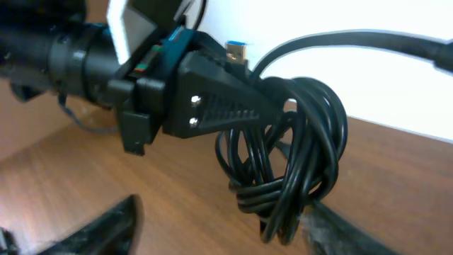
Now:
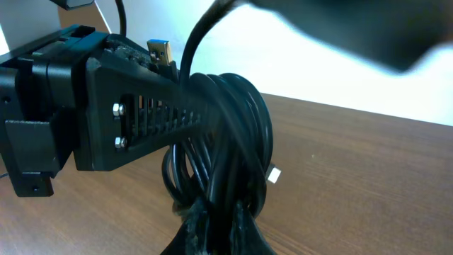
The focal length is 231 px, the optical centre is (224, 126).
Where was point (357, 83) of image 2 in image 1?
[404, 101]
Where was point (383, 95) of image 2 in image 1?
[433, 115]
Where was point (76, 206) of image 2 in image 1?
[114, 193]
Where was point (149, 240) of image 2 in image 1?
[179, 235]
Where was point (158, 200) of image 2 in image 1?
[190, 197]
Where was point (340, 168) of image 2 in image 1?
[378, 187]
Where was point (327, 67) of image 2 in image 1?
[371, 82]
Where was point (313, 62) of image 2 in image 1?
[357, 76]
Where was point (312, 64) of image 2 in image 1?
[355, 78]
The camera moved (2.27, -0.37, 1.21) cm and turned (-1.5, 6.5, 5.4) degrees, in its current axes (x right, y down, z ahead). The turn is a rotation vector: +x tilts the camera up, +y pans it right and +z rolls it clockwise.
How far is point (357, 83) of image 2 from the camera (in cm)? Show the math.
Same point in image 1: (404, 101)
Lens distortion: small
Corrected for the turn = (404, 101) rotated by (1.5, -6.5, -5.4) degrees = (363, 83)
Shift in x = 363 - 357 = 6 px, too small to triangulate
Depth by eye: about 55.0 cm
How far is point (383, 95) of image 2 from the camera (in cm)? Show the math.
Same point in image 1: (433, 115)
Lens distortion: small
Corrected for the turn = (433, 115) rotated by (1.5, -6.5, -5.4) degrees = (388, 93)
Shift in x = 388 - 383 = 5 px, too small to triangulate
Depth by eye: about 53.4 cm
